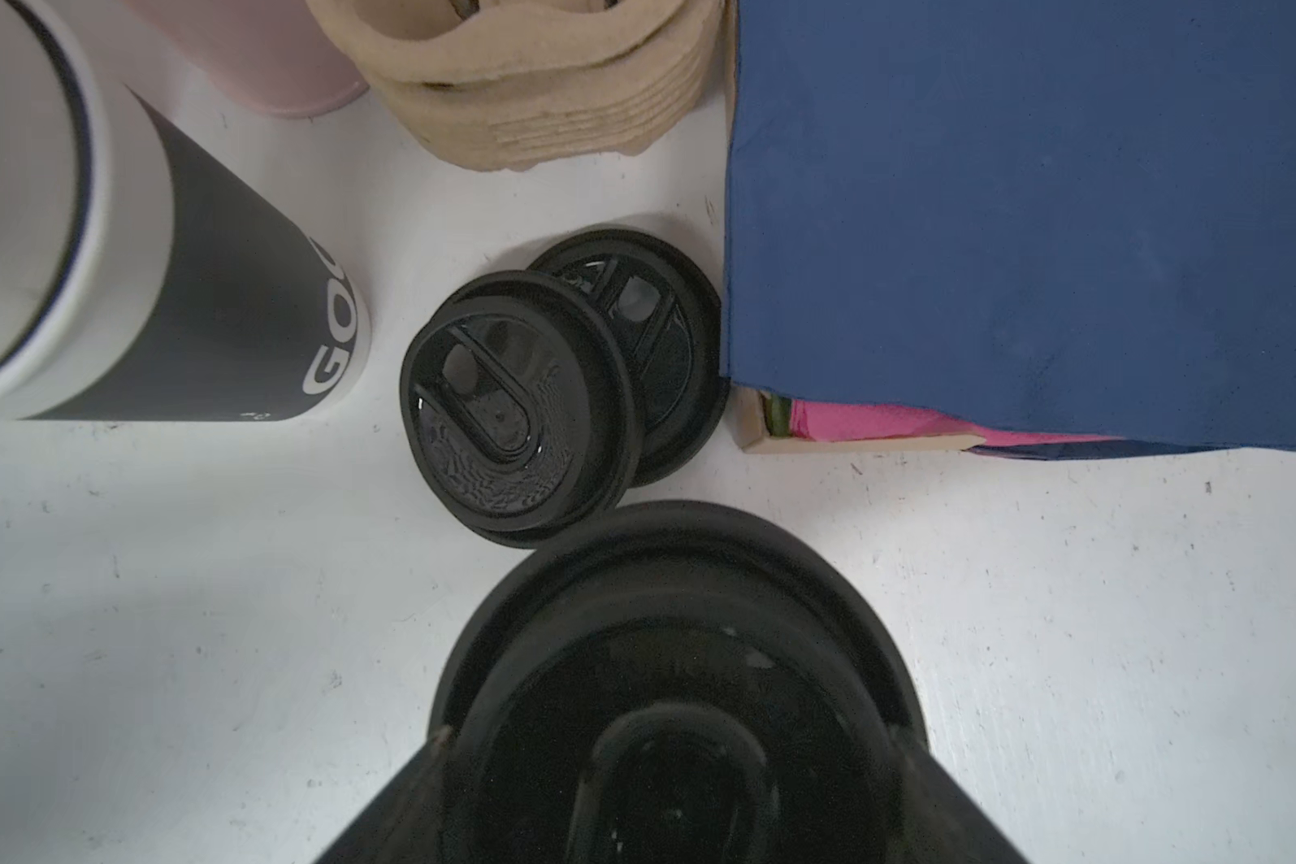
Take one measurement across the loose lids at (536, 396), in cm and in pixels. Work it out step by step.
Real size ~ 8.1 cm
Endpoints: (414, 458), (621, 354)
Apparent size = sqrt((621 - 414)**2 + (458 - 354)**2) = 232 px
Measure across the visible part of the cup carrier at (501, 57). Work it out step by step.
Real size ~ 9.6 cm
Endpoints: (349, 57), (712, 57)
Apparent size = 712 - 349 = 363 px
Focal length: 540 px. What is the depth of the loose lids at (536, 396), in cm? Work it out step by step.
Depth = focal length * real size / apparent size = 540 * 8.1 / 232 = 18.9 cm
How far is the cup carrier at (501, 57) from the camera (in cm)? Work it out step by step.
Depth = focal length * real size / apparent size = 540 * 9.6 / 363 = 14.3 cm
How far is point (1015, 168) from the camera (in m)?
0.146
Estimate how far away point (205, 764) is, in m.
0.212
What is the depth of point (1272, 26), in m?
0.141
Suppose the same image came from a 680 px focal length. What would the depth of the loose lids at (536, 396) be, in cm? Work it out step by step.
Depth = focal length * real size / apparent size = 680 * 8.1 / 232 = 23.7 cm
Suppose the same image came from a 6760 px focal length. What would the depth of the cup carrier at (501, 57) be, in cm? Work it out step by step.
Depth = focal length * real size / apparent size = 6760 * 9.6 / 363 = 178.8 cm
